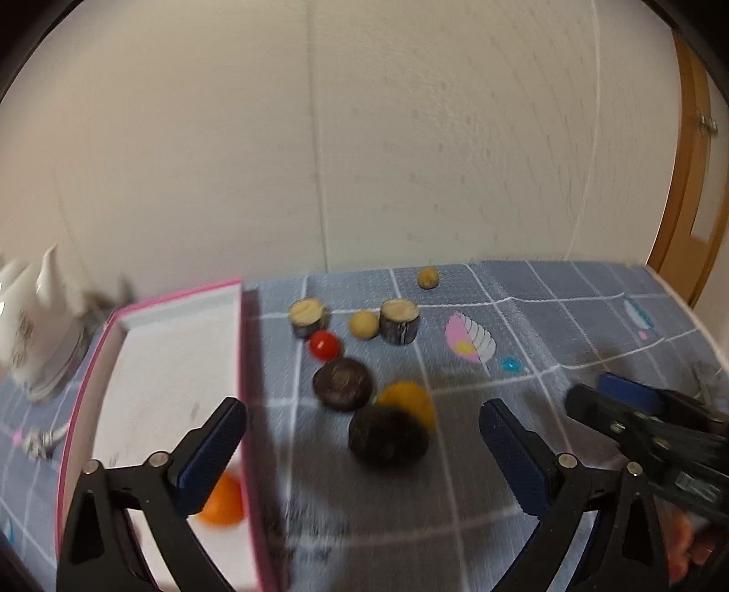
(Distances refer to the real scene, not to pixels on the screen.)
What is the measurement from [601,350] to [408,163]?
0.306 m

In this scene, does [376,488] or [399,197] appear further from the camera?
[399,197]

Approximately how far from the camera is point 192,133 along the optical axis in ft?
0.696

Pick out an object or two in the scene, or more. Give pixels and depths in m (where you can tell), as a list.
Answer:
- orange fruit (223, 501): 0.115 m
- yellow-orange fruit (408, 401)
- small red fruit (325, 345): 0.226 m
- pink-rimmed white box (173, 346): 0.249 m

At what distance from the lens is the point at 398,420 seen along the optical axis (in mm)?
150

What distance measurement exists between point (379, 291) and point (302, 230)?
11.5 cm

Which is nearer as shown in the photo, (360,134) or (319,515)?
(319,515)

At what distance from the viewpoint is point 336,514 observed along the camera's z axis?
0.465ft

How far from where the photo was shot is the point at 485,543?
119 mm

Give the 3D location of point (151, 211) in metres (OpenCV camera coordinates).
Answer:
(-0.261, -0.131, 0.256)

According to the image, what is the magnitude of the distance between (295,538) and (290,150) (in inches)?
13.22

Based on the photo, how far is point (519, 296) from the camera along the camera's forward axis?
303mm

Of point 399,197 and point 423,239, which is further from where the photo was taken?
point 423,239

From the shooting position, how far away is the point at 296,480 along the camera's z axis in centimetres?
15.9

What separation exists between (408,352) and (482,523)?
0.514 ft

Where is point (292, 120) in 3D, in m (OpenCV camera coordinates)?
(-0.073, -0.202, 0.230)

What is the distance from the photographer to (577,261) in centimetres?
37.9

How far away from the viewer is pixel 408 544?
12.5 centimetres
